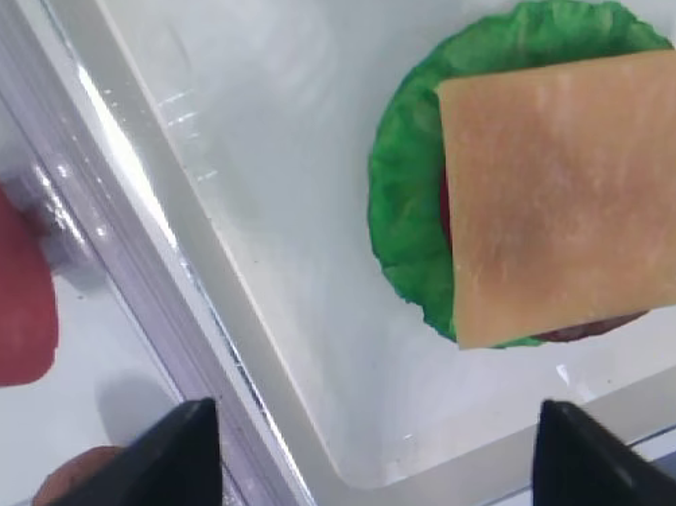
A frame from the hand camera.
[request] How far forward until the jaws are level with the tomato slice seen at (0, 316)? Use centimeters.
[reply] 6.5 cm
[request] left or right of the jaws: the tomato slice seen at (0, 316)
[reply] left
